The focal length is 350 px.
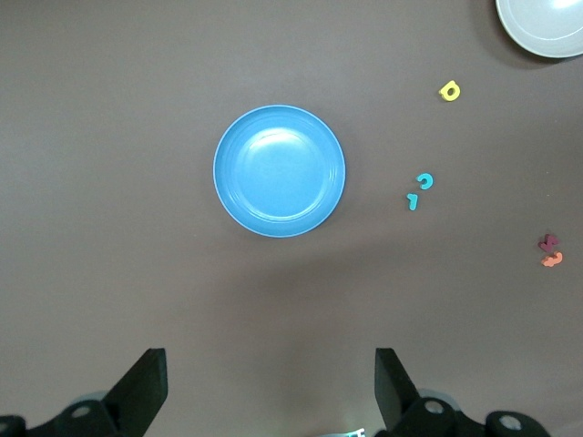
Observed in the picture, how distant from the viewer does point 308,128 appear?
1.730ft

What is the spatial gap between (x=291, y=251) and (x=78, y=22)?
0.462 meters

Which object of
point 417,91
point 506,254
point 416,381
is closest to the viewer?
point 417,91

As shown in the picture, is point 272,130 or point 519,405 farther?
point 519,405

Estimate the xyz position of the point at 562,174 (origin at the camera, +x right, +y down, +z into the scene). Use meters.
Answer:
(0.418, -0.075, 0.546)

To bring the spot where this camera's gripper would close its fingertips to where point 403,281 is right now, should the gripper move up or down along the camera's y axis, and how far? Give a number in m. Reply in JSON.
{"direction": "down", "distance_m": 0.037}

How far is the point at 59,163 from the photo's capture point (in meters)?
0.553

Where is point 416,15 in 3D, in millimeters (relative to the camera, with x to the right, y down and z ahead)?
(175, -295, 499)

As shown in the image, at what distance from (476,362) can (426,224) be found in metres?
0.275

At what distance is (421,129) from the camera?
1.752 ft

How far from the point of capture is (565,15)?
0.496 metres

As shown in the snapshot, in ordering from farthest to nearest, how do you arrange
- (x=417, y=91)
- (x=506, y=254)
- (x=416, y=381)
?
(x=416, y=381) → (x=506, y=254) → (x=417, y=91)

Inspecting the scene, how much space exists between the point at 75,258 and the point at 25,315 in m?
0.148

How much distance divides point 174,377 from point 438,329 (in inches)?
18.80

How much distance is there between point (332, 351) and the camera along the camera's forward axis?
619 millimetres

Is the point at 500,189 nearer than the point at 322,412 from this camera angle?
Yes

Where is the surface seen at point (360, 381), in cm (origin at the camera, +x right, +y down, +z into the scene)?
(11.8, 28.5, 63.2)

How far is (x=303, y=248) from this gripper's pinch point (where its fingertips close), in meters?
0.415

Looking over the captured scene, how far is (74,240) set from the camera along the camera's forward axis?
581mm

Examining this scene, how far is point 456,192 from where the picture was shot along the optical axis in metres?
0.554

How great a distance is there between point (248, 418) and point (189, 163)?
47.5cm

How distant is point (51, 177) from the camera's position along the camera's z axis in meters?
0.558

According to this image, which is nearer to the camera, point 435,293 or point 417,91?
point 417,91

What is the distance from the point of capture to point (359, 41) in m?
0.508

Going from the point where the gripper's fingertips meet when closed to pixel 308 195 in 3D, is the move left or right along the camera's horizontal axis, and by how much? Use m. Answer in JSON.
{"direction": "right", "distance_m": 0.032}

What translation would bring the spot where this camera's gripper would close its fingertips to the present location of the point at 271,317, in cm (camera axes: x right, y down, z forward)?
(-3.0, 10.0, 44.2)

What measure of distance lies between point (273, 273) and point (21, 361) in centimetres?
49.0
